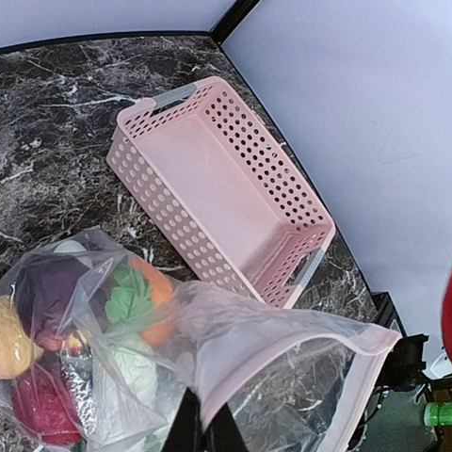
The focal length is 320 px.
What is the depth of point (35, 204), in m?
0.332
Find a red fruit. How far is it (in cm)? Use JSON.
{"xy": [52, 421], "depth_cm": 19.0}
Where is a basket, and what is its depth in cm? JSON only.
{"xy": [199, 160], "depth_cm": 47.5}
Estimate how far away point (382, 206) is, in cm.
59.3
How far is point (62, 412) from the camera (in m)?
0.193
